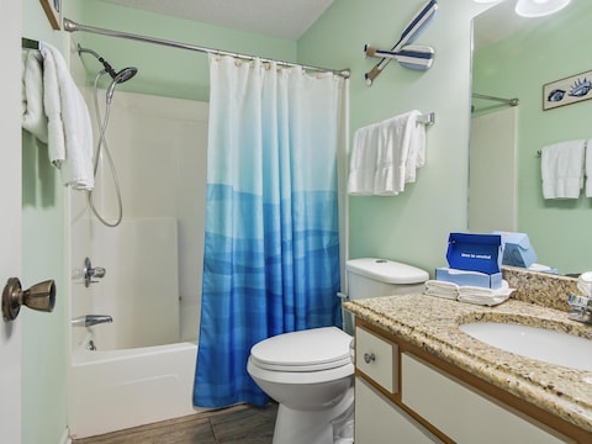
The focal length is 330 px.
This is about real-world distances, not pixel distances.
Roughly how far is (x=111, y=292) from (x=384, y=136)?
1.91 m

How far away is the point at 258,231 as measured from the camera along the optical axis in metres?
1.74

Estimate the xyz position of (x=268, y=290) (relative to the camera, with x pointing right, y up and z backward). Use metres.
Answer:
(-0.16, -0.38, -1.85)

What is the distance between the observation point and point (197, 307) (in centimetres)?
241

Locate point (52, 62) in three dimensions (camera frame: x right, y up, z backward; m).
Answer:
(-0.69, 0.45, -0.93)

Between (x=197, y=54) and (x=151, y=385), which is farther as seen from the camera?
(x=197, y=54)

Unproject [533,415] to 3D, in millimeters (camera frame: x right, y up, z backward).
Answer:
(372, -303, -528)

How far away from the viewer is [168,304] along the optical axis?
2278 mm

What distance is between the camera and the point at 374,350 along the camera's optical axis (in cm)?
88

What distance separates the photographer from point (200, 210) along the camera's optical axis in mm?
2431

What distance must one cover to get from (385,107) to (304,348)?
1227 mm

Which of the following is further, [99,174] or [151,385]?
[99,174]

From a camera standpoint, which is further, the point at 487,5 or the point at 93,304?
the point at 93,304

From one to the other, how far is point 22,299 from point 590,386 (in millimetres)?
893

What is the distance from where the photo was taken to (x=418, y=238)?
4.96ft

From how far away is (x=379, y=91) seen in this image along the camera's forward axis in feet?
5.73

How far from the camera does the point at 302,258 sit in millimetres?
1880

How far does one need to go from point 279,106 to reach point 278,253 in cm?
80

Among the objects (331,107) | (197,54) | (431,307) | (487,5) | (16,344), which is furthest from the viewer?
(197,54)

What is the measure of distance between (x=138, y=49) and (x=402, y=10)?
5.40 ft

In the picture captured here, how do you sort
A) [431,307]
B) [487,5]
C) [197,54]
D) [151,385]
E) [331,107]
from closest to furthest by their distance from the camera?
[431,307] < [487,5] < [151,385] < [331,107] < [197,54]

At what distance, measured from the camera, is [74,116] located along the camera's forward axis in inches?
38.9

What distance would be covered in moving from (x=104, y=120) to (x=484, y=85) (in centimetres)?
203
